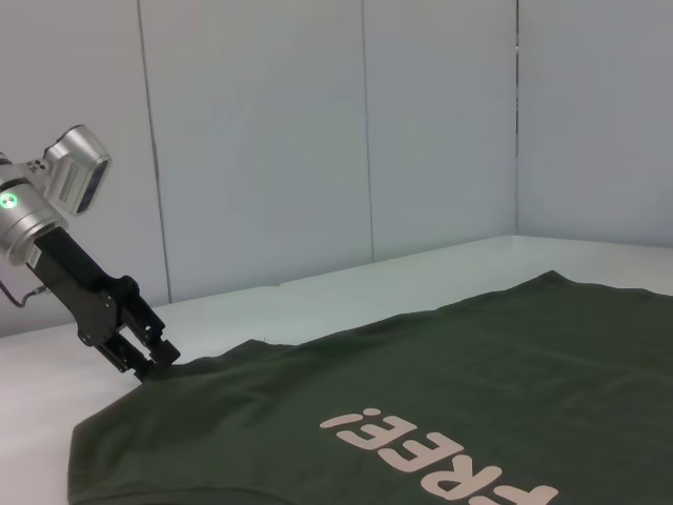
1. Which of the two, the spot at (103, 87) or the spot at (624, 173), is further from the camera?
It's the spot at (624, 173).
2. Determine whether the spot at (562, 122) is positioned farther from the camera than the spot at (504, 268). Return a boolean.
True
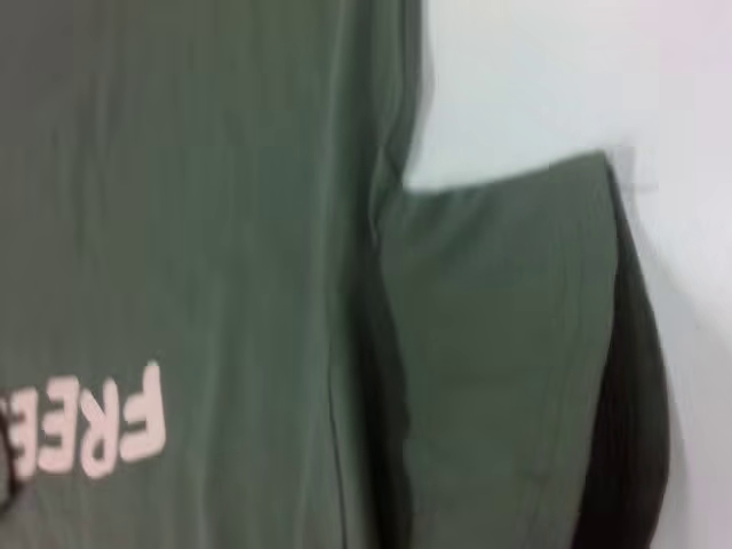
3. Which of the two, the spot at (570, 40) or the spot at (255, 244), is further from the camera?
It's the spot at (255, 244).
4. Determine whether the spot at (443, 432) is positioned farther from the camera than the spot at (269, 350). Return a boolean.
False
